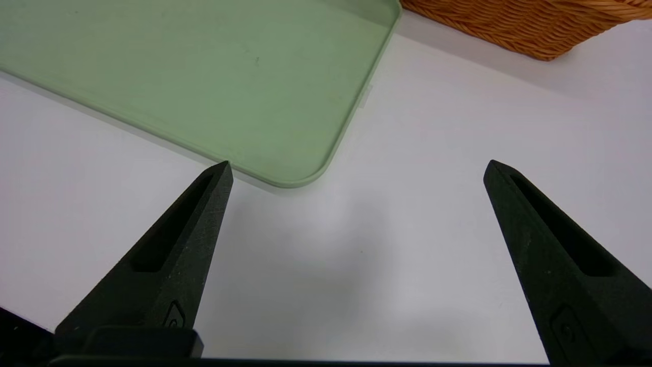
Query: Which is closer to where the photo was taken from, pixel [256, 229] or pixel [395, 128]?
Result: pixel [256, 229]
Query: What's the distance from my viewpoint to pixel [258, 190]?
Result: 256 millimeters
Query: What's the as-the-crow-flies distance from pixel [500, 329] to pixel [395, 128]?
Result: 177 millimeters
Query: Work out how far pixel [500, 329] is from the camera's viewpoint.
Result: 228 millimeters
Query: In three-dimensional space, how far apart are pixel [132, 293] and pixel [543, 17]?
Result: 389 millimeters
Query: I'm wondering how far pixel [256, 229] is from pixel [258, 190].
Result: 31 millimeters
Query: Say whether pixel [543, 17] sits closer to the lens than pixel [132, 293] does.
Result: no
